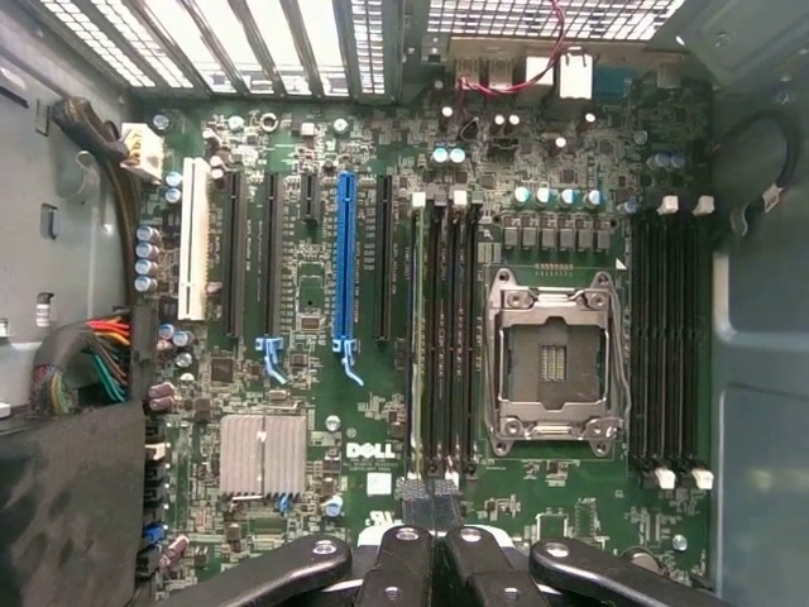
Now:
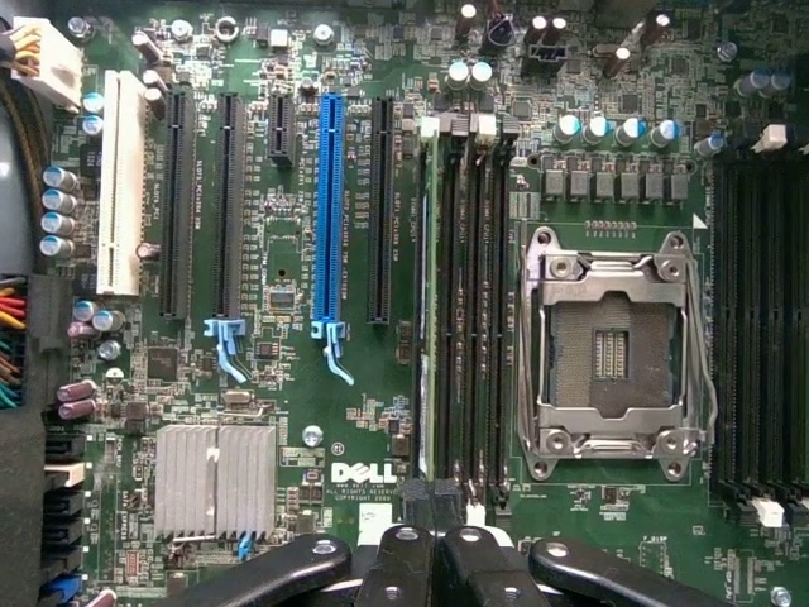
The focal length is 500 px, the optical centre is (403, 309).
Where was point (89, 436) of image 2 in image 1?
[168, 423]
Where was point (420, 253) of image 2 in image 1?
[412, 289]
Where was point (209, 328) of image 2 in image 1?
[259, 344]
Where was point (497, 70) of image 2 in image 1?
[469, 152]
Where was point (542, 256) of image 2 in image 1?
[502, 290]
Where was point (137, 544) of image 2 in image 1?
[203, 502]
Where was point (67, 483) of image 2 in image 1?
[155, 457]
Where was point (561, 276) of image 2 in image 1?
[516, 305]
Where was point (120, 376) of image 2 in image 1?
[191, 379]
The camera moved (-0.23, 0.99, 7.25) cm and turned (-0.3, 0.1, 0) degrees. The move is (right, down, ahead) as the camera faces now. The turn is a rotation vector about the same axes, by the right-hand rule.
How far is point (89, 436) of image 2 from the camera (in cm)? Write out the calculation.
Same point in image 1: (168, 423)
Lens distortion: small
Corrected for the turn = (168, 423) rotated by (0.3, -0.1, 0) degrees = (167, 420)
Shift in x = 167 - 89 = 78 px
Pixels from centre = 167 - 403 = -236 px
Depth = (focal length * move right - pixels from centre * move ahead) / shift = (500 * (-0.23) - (-236) * 7.25) / 78 = (-115 - (-1711)) / 78 = 1596 / 78 = 20.5 cm
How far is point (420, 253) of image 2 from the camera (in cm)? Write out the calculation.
Same point in image 1: (412, 289)
Lens distortion: small
Corrected for the turn = (412, 289) rotated by (0.3, -0.1, 0) degrees = (411, 286)
Shift in y = 286 - 253 = 33 px
Pixels from centre = 286 - 309 = -23 px
Depth = (focal length * move down - pixels from centre * move ahead) / shift = (500 * 0.99 - (-23) * 7.25) / 33 = (495 - (-166.75)) / 33 = 661.75 / 33 = 20.1 cm
